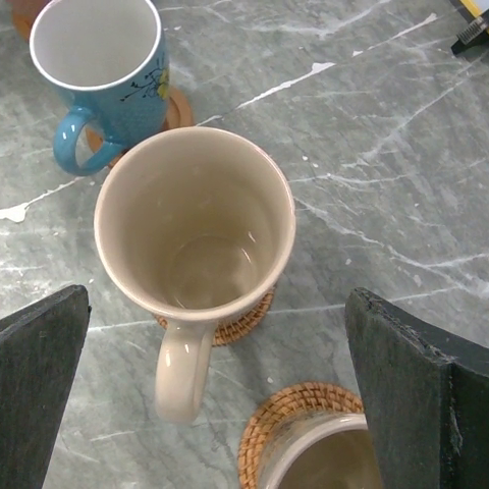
Looking down the gripper's axis, the fingertips are behind the woven coaster seen at column 310, row 396 by 3.7 cm.
For alignment with the dark brown coaster seen at column 178, row 116, the direction of travel is left.
Straight-line range from the fingertips to the cream mug seen at column 194, row 216: 14.3 cm.
The side-to-side move that centers the gripper on the woven coaster seen at column 310, row 396 is 6.0 cm to the right.
